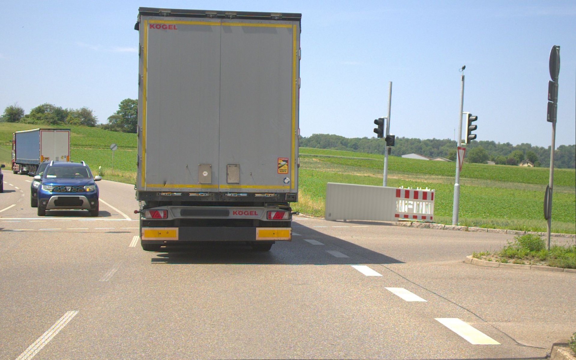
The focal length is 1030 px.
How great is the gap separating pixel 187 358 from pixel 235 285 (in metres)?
5.45

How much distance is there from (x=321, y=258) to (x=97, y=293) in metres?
6.17

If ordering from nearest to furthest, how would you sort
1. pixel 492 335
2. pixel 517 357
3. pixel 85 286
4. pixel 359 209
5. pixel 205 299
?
1. pixel 517 357
2. pixel 492 335
3. pixel 205 299
4. pixel 85 286
5. pixel 359 209

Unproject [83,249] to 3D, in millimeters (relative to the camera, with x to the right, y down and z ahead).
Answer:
(-3803, 1357, 19328)

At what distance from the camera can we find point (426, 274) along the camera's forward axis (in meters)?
15.6

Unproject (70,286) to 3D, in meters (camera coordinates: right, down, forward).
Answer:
(-2.80, 1.42, 13.38)

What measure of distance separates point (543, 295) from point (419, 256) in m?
5.55

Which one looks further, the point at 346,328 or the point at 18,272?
the point at 18,272

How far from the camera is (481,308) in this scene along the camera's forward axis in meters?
11.7

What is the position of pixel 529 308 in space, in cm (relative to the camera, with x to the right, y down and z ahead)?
(280, 150, 1180)

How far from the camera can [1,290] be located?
12.7 m

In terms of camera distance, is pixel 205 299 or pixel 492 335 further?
pixel 205 299

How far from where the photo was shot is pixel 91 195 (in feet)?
99.3

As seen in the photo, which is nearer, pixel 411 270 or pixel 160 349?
pixel 160 349

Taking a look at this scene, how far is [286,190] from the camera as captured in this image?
51.6ft

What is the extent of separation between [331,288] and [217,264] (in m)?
3.28

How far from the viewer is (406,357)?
8.54 metres

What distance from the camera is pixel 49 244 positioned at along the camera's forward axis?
20.5 metres

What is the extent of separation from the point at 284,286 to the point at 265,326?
3.61 m

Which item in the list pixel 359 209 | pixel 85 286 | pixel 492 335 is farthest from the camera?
pixel 359 209

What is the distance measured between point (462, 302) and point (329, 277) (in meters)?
3.14

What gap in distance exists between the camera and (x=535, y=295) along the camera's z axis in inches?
523

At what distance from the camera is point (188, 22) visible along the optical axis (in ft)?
50.9
